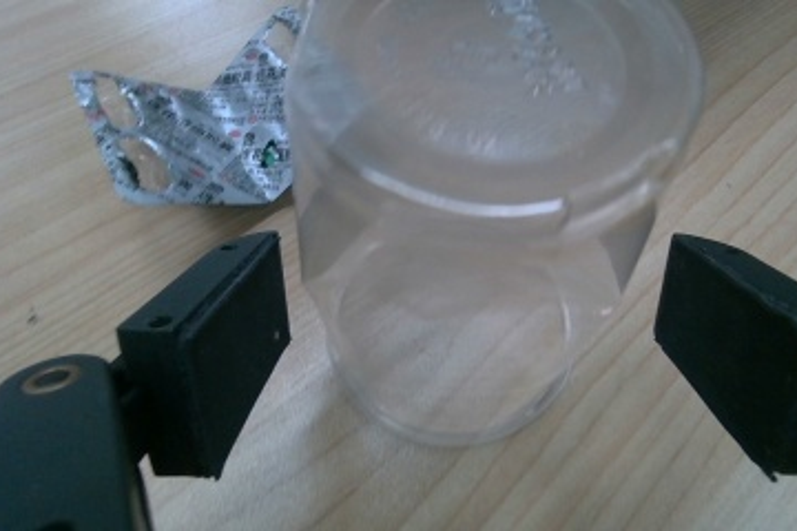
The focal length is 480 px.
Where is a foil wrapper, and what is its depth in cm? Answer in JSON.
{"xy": [193, 144], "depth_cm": 14.8}
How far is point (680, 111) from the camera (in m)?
0.171
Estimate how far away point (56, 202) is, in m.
0.152
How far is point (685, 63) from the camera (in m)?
0.183
